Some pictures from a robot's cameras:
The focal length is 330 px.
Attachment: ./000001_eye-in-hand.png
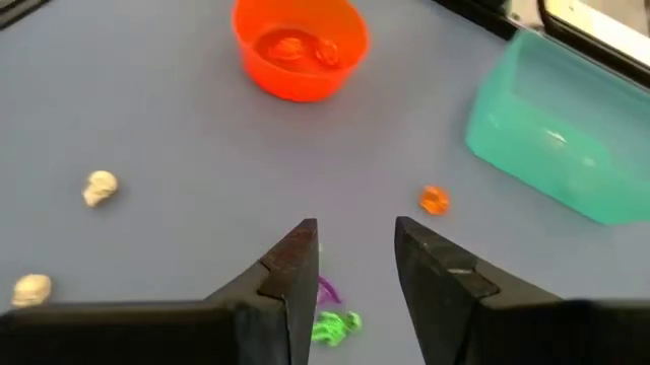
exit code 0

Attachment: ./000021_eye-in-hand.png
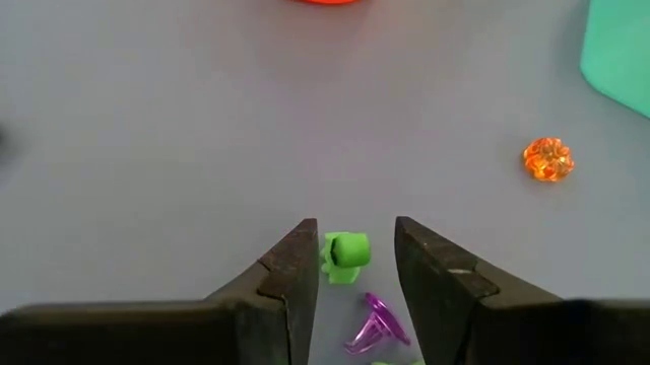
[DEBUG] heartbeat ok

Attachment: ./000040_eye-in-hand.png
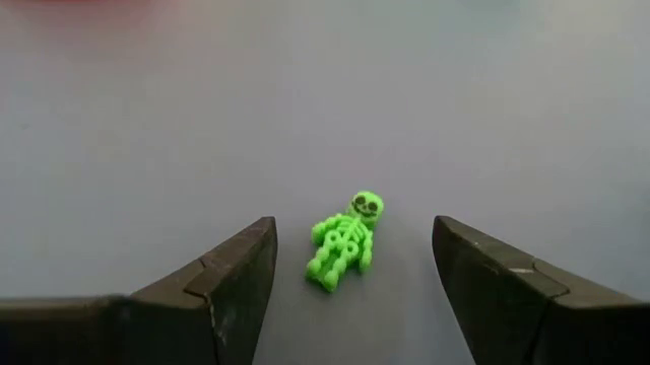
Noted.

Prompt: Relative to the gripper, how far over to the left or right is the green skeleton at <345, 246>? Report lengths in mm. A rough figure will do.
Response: 4 mm to the left

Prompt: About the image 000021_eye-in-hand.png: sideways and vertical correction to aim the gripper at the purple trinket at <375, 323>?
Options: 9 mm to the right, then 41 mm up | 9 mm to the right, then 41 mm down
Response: 9 mm to the right, then 41 mm down

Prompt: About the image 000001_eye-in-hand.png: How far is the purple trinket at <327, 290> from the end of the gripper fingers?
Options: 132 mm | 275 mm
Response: 132 mm

